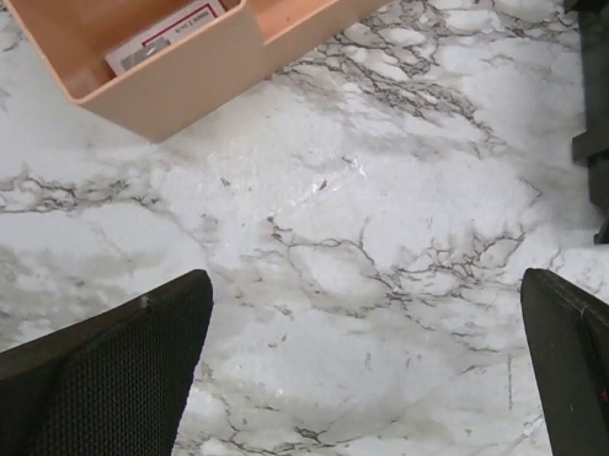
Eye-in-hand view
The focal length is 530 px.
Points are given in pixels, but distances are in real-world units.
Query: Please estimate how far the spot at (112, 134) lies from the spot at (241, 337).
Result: 5.4 in
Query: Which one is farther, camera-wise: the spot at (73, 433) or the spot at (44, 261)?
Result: the spot at (44, 261)
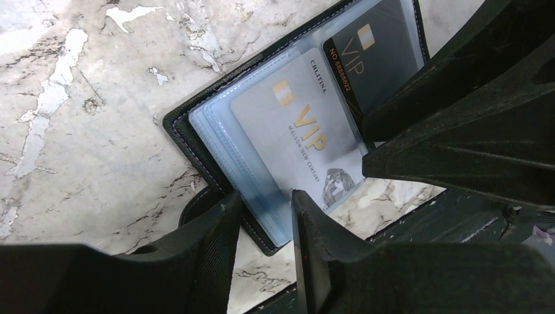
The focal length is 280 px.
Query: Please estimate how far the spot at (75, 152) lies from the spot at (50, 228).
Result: 1.4 in
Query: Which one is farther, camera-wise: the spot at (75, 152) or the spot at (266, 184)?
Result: the spot at (266, 184)
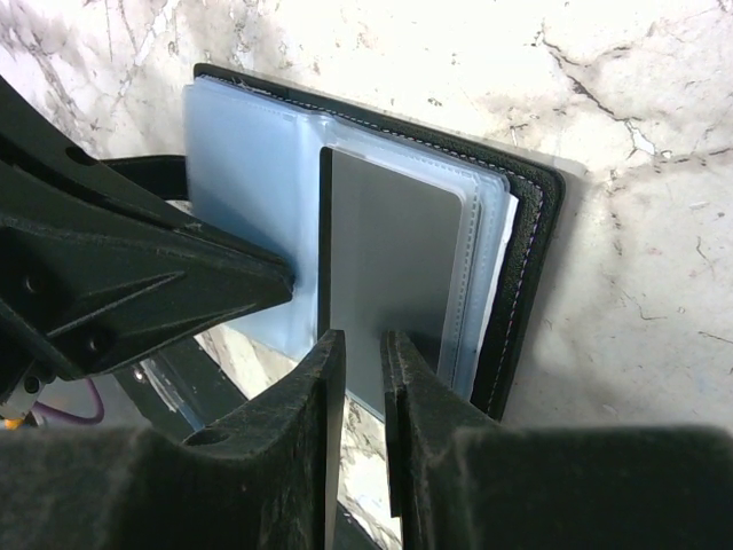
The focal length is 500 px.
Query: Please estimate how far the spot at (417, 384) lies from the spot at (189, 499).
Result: 2.5 in
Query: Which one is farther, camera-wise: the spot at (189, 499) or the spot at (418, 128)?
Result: the spot at (418, 128)
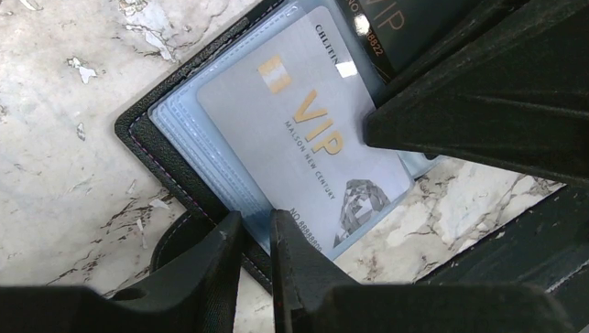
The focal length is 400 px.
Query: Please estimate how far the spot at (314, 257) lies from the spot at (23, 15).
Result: 4.2 in
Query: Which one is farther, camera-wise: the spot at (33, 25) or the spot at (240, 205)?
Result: the spot at (240, 205)
